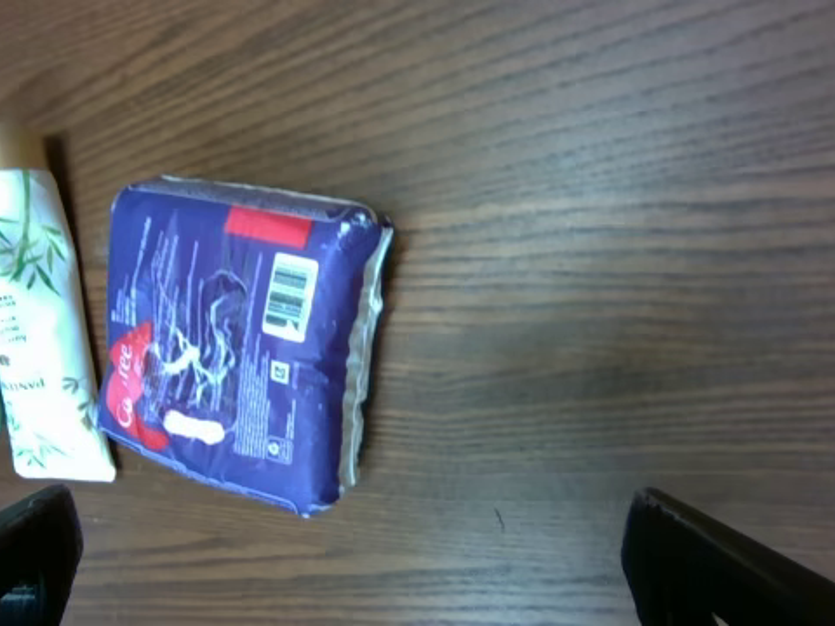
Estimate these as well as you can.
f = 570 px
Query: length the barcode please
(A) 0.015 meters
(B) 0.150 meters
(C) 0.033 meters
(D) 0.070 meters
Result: C
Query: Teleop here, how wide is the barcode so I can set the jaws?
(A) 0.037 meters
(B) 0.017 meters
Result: B
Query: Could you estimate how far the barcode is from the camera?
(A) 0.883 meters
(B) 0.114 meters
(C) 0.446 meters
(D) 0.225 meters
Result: D
